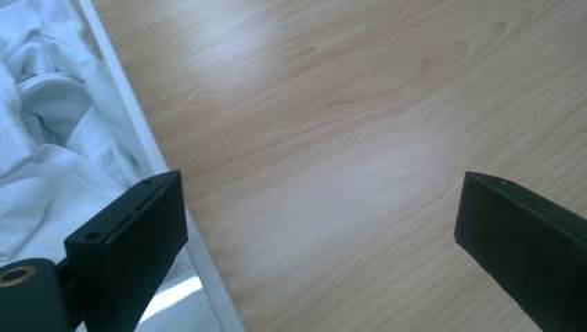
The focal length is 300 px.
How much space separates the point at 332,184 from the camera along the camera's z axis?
196 millimetres

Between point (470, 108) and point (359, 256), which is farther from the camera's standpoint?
point (470, 108)

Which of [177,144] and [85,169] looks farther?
[177,144]

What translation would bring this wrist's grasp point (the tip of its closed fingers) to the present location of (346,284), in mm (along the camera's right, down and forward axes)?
(20, 58, 54)

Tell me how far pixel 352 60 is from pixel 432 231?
14.9cm

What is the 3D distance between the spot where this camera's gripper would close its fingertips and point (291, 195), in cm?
8.0

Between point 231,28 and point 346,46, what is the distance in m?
0.104

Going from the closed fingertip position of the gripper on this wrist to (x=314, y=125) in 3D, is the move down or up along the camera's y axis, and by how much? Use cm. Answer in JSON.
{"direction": "up", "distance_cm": 3.7}

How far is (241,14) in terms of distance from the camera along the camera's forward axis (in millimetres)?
277

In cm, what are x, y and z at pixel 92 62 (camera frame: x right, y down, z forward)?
(-10.9, -5.6, 16.1)

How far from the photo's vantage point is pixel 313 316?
0.160 meters

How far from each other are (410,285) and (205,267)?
12.6cm

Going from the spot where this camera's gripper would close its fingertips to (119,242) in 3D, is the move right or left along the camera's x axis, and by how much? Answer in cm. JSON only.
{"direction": "left", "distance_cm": 4.6}

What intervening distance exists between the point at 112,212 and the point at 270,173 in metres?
0.133

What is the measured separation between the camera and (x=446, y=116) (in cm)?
22.1

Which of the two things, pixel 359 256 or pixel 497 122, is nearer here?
pixel 359 256

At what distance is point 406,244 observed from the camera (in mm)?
177

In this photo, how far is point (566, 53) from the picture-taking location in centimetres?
25.2

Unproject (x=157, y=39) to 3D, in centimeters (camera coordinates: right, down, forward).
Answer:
(-12.0, -11.2, 26.2)

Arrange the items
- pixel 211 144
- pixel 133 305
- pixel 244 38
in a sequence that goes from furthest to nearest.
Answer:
pixel 244 38
pixel 211 144
pixel 133 305

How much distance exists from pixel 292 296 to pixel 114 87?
0.490 feet

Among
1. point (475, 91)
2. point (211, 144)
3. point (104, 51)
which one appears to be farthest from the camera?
point (475, 91)

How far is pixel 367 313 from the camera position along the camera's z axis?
16.0 cm

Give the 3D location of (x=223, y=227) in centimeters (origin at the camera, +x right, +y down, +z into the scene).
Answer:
(-4.2, 3.7, 18.2)

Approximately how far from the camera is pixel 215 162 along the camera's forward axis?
204mm

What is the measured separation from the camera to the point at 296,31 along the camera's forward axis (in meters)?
0.266

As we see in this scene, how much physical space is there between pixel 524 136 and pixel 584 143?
0.134 feet
